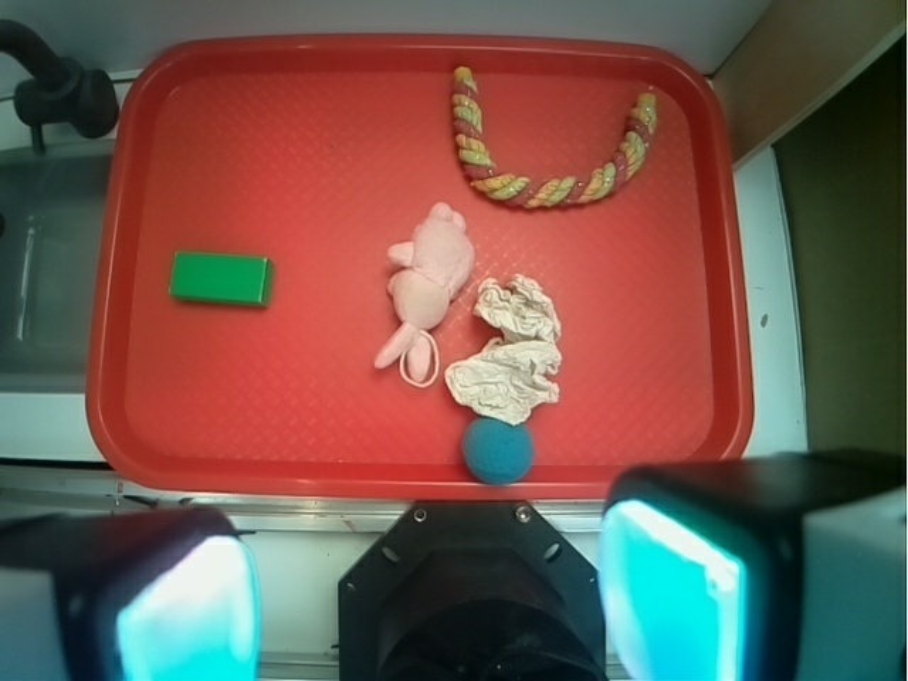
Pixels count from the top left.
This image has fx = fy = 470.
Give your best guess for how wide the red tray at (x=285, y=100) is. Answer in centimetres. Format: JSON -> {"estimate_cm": 40.2}
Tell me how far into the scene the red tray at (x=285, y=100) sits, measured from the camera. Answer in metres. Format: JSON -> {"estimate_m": 0.305}
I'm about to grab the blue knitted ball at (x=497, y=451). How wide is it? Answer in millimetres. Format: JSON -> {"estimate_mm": 40}
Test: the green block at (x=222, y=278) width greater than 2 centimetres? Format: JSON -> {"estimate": true}
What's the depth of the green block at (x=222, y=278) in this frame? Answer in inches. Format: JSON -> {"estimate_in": 11.2}
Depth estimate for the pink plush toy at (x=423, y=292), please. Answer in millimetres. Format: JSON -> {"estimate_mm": 265}
